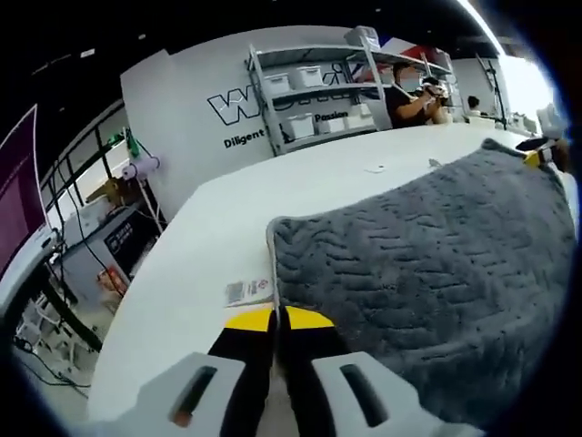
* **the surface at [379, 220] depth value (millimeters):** 170
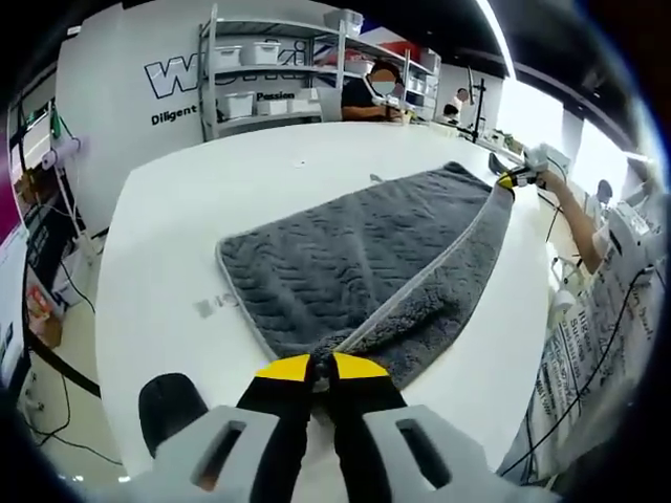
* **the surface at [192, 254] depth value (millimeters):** 249
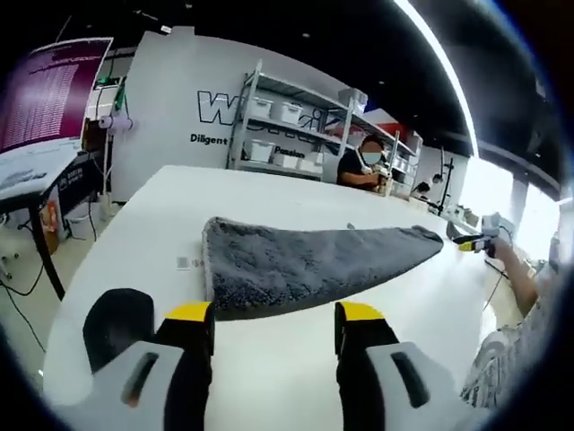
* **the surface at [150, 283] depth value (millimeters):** 164
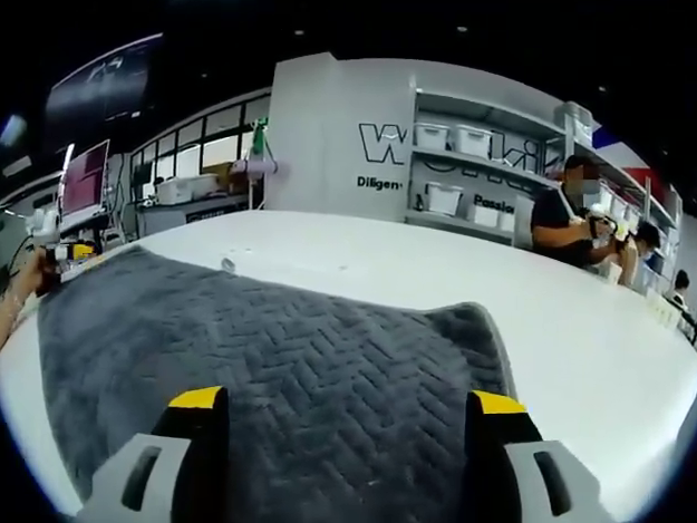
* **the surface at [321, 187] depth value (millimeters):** 2616
